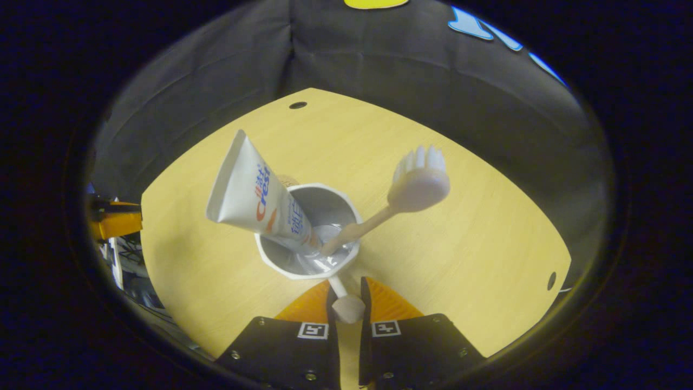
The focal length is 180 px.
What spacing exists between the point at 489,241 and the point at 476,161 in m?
0.238

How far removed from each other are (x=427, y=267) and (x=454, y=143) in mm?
367

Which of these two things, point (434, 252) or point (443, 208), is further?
point (443, 208)

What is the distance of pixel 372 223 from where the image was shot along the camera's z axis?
0.112m

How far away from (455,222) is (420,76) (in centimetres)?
44.8

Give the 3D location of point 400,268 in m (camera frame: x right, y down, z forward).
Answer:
(0.074, 0.110, 0.219)

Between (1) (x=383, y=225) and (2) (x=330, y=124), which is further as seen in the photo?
(2) (x=330, y=124)

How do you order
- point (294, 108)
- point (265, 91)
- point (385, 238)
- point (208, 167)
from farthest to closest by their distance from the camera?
point (265, 91) → point (294, 108) → point (208, 167) → point (385, 238)

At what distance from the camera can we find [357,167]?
33.4 cm

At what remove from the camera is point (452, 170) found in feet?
1.065

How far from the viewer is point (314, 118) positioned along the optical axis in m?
0.456

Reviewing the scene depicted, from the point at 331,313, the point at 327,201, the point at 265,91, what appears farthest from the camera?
the point at 265,91

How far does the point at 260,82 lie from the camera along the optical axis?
0.675 meters

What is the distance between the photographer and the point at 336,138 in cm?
39.1

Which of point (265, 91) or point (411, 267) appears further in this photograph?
point (265, 91)

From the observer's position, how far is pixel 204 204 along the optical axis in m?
0.297

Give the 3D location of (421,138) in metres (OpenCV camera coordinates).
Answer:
(0.188, -0.174, 0.388)

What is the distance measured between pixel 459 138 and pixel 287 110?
0.561 m

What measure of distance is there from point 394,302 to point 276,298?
185 mm

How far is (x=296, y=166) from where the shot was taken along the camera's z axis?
0.342 metres

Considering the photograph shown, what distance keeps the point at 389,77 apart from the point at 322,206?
53.5 cm

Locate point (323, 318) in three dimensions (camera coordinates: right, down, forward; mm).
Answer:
(-14, 78, 79)

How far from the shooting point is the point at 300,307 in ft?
0.297
